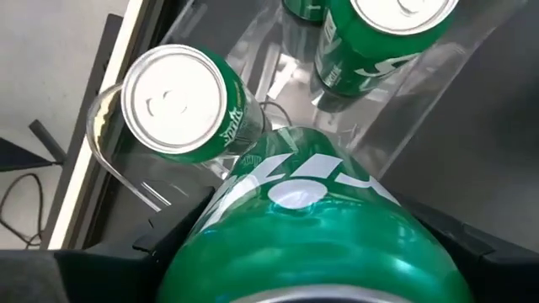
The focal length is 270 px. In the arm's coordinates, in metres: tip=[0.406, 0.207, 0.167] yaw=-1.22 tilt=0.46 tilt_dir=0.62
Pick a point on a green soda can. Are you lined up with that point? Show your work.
Green soda can: at (306, 235)
Where the gripper would land: (297, 201)
Error right in the picture ≈ 0.004 m
Error up in the picture ≈ -0.001 m
Picture right, in the arm's axes = (cos(yaw), sin(yaw)) = (cos(-1.22), sin(-1.22)) = (0.344, -0.939)
Picture up, in the arm's axes = (-sin(yaw), cos(yaw)) = (0.939, 0.344)
Move = error right · picture right + error up · picture up = 0.004 · (0.344, -0.939) + (-0.001) · (0.939, 0.344) = (0.000, -0.004) m
Target = tip + move = (0.406, 0.207) + (0.000, -0.004) = (0.406, 0.203) m
Length of the move = √(0.000² + (-0.004)²) = 0.004 m
Lined up (within 0.02 m)? 0.004 < 0.02, so yes
